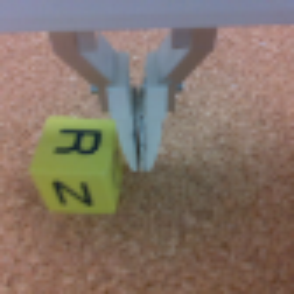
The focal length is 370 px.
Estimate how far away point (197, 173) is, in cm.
20.0
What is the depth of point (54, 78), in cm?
25.4
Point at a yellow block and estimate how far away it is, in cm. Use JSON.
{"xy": [78, 166], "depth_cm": 16.1}
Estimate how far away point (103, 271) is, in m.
0.167
